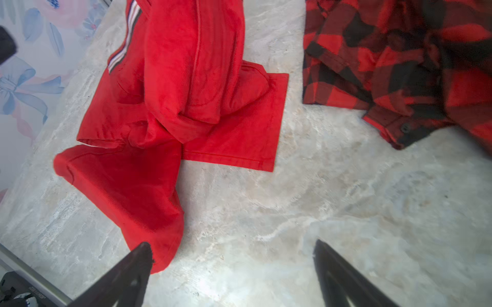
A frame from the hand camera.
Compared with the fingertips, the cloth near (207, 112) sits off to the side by 0.032m left.
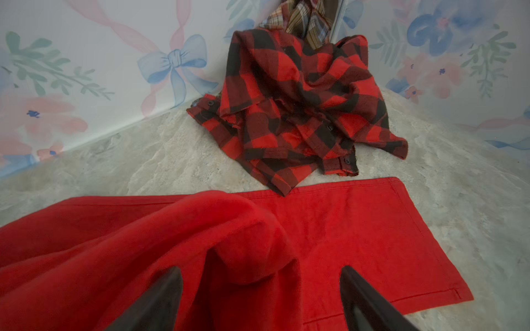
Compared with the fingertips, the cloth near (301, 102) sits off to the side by 0.076m right.
